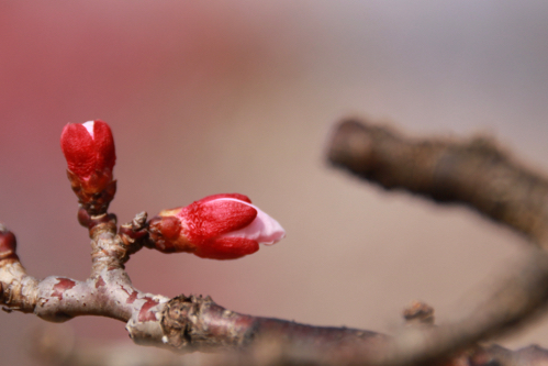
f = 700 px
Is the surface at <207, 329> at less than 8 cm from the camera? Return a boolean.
true

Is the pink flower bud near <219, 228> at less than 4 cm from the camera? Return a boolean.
false

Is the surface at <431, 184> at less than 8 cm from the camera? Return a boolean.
true

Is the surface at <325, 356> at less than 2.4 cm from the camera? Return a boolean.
false

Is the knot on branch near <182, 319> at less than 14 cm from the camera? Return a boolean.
true

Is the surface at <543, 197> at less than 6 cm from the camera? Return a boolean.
true

